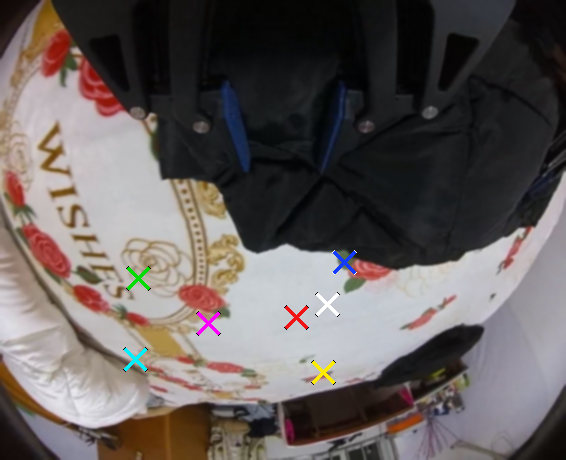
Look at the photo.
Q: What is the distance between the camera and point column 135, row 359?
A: Approximately 40.6 cm
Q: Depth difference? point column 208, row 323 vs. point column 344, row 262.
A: Approximately 4.6 cm
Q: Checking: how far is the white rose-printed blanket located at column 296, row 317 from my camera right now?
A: Approximately 32.0 cm
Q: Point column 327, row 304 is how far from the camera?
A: Approximately 30.9 cm
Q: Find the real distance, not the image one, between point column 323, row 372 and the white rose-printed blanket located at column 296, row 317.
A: Approximately 42.0 cm
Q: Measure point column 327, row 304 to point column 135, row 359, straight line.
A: Approximately 55.1 cm
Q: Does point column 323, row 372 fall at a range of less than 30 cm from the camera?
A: No
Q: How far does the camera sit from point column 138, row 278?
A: Approximately 23.4 cm
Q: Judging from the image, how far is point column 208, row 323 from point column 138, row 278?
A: Approximately 13.4 cm
